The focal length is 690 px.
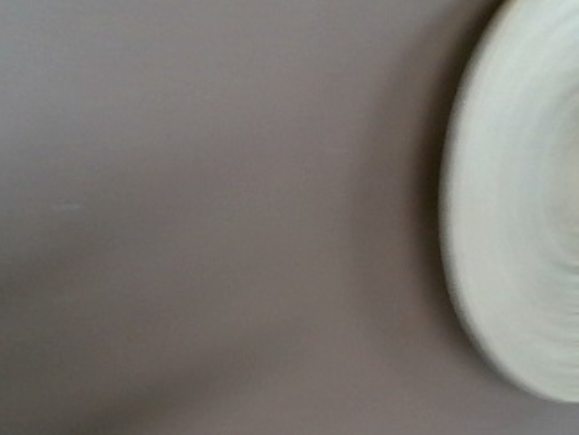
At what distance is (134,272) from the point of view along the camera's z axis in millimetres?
336

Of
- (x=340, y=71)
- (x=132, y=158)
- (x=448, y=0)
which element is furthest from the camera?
(x=448, y=0)

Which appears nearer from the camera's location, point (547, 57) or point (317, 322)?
point (317, 322)

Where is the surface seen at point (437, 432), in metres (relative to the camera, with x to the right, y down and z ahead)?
(0.098, 0.142, 0.444)

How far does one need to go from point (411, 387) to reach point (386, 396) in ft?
0.06

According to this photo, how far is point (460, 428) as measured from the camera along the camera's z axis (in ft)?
1.49

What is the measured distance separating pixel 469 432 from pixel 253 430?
0.550 ft

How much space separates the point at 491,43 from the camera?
400 mm

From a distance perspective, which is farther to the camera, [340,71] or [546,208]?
[546,208]

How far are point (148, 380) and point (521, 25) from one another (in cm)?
29.0

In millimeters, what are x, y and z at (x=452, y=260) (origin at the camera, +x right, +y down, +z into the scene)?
(95, 26, 406)

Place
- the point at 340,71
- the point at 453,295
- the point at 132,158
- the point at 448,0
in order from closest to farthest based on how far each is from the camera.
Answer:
1. the point at 132,158
2. the point at 340,71
3. the point at 448,0
4. the point at 453,295

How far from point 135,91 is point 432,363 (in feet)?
0.81

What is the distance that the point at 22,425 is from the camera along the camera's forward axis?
31.4 cm

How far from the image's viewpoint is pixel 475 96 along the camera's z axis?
39.9 centimetres

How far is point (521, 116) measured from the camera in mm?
426

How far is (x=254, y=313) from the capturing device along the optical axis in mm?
370

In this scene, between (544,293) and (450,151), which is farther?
(544,293)

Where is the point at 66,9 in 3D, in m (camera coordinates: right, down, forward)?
(-0.098, -0.091, 0.311)

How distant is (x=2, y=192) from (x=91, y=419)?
4.64 inches

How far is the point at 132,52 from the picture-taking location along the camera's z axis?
326mm

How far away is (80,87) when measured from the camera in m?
0.32

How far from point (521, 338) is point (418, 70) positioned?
7.18 inches
